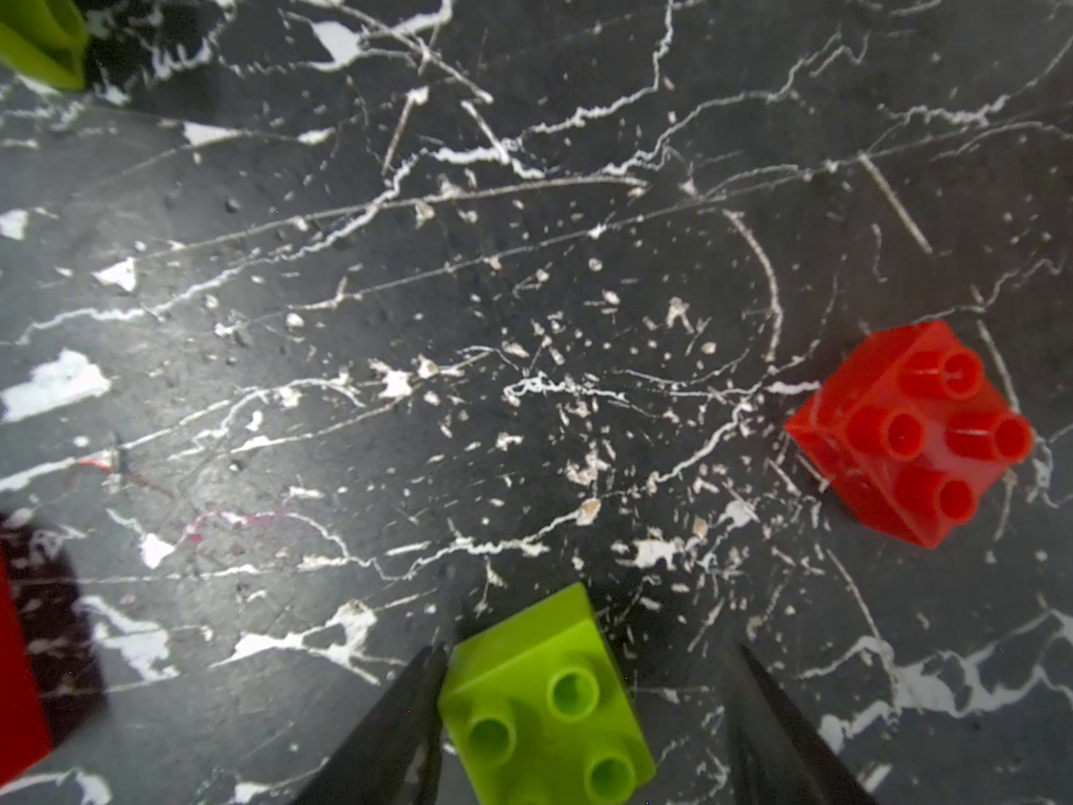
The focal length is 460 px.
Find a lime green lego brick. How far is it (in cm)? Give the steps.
Location: (538, 715)
Edge pixels: (458, 752), (623, 684)
Size in pixels = √((623 - 458)² + (752 - 684)²) = 178 px
Real size ≈ 3.1 cm
Depth = focal length × real size / size in pixels = 460 × 3.1 / 178 = 8.0 cm
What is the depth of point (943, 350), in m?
0.09
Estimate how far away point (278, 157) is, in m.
0.10
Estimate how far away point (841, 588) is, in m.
0.11
